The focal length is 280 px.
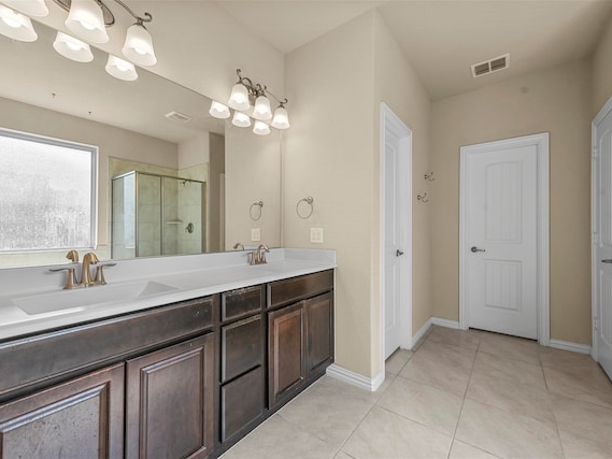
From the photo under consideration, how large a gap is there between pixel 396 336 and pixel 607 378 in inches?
60.1

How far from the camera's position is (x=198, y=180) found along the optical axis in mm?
1877

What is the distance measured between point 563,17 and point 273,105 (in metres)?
2.25

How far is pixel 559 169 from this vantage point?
272 cm

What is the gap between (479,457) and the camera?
1423 mm

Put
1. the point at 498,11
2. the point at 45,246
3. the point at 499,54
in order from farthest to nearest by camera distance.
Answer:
the point at 499,54 > the point at 498,11 > the point at 45,246

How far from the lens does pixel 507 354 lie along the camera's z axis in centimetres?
260

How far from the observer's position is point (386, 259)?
2478mm

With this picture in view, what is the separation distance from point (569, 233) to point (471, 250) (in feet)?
2.71

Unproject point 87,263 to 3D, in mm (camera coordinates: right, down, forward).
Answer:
(-1015, 160, 1304)

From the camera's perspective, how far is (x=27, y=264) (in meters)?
1.22

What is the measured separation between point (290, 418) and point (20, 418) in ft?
4.26

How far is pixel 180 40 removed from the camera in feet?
5.74

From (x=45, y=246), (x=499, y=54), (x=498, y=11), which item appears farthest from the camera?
(x=499, y=54)

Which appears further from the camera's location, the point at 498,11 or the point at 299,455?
the point at 498,11

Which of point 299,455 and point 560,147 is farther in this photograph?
point 560,147

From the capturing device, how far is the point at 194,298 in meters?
1.24

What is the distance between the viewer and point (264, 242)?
2352 mm

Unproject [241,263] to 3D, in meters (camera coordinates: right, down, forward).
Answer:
(-0.49, 0.26, 2.12)

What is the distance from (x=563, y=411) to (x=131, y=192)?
115 inches

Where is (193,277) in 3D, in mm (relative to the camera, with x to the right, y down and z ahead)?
(-640, 274, 1594)

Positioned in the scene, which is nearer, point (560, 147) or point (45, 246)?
point (45, 246)

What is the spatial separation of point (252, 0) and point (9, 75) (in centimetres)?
146
